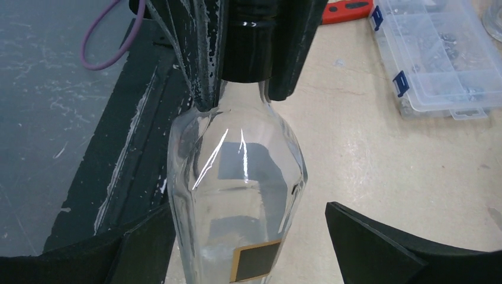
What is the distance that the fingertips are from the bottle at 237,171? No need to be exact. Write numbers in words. five centimetres
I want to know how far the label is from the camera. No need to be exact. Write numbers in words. thirteen centimetres
